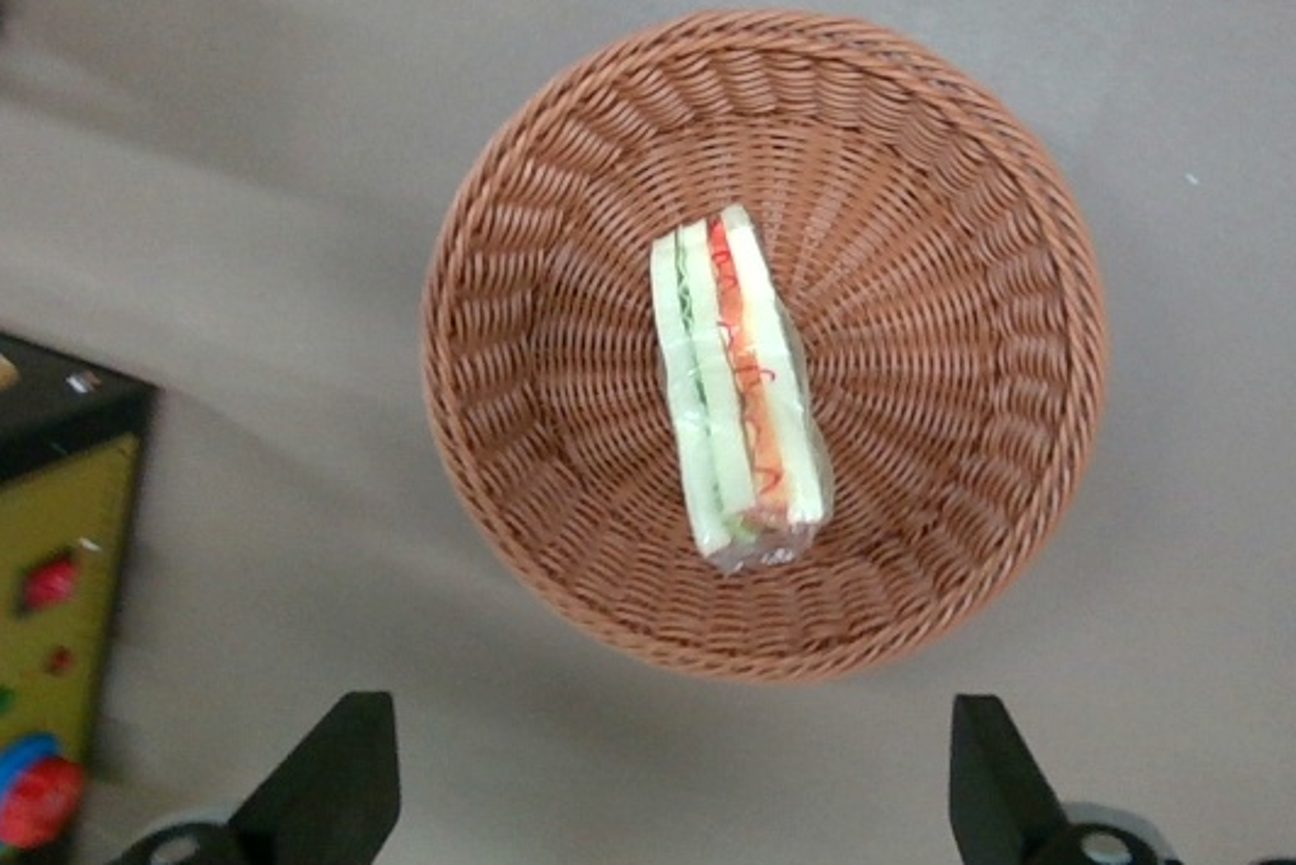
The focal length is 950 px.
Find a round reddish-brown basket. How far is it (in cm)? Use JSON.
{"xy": [527, 247], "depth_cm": 43.2}
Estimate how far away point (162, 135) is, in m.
0.447
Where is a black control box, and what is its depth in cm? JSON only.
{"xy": [42, 612], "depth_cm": 44.0}
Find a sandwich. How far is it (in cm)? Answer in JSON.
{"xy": [741, 393], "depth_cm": 36.7}
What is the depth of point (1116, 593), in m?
0.478
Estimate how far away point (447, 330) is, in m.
0.411
